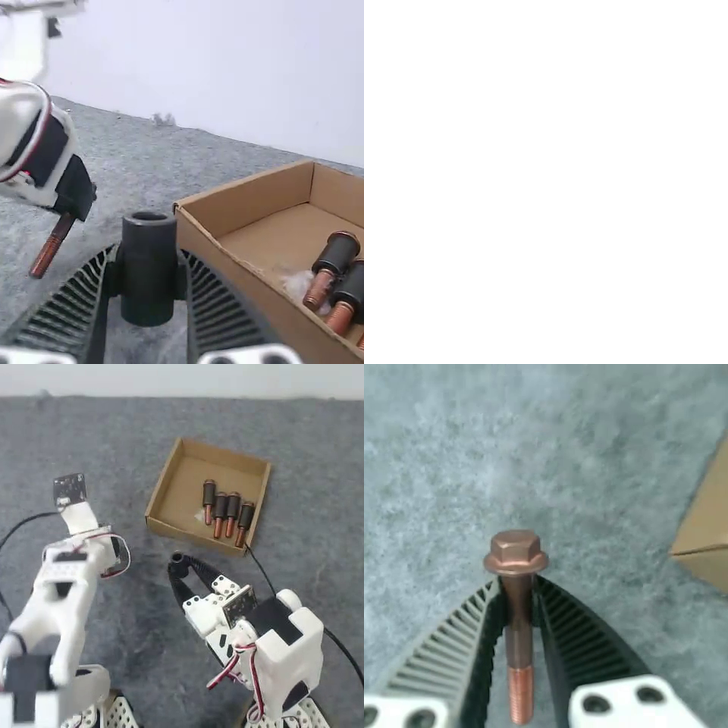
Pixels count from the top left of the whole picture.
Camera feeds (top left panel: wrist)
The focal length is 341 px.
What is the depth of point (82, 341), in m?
0.080
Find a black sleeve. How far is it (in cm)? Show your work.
Location: (147, 277)
Endpoints: (118, 269), (177, 269)
Size in the image = 177 - 118 = 59 px
Actual size: about 2.0 cm
Depth = focal length * actual size / size in the image = 341 * 2.0 / 59 = 11.6 cm
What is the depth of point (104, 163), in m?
0.424
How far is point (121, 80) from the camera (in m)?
0.630
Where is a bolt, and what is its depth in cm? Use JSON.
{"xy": [53, 246], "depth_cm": 21.7}
